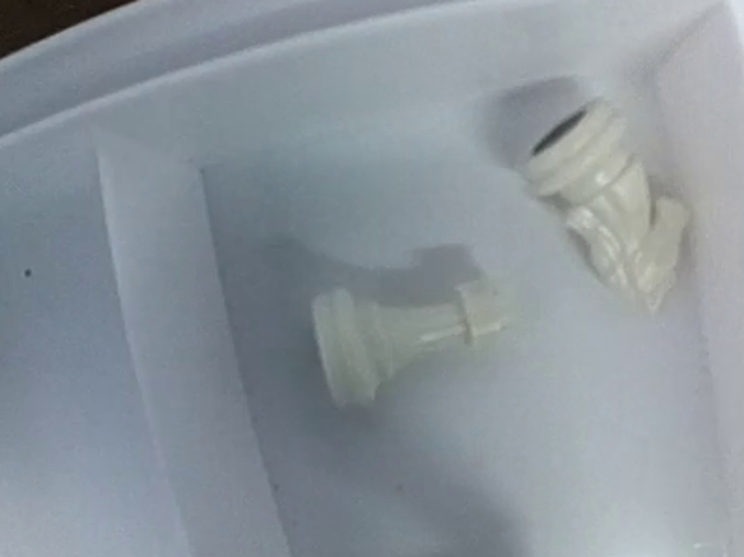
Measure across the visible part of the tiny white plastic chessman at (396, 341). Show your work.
Real size ≈ 2.8 cm
Opposite edges: (319, 348), (490, 334)
Size in pixels = √((490 - 319)² + (348 - 334)²) = 172 px
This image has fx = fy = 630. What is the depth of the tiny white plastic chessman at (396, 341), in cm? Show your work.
Depth = focal length · real size / size in pixels = 630 · 2.8 / 172 = 10.3 cm
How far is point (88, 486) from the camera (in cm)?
10.3
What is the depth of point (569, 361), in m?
0.101
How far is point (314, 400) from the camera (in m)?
0.102
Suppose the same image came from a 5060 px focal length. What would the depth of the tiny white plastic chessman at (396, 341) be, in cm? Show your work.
Depth = focal length · real size / size in pixels = 5060 · 2.8 / 172 = 82.4 cm
